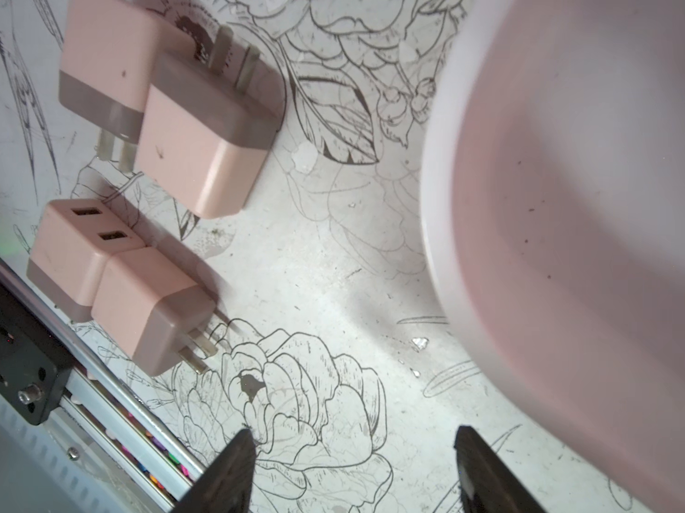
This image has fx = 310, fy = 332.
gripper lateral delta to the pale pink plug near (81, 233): 12.9 centimeters to the left.
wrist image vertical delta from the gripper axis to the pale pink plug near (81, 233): 3.8 centimeters up.
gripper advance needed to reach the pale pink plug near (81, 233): 7.3 centimeters.
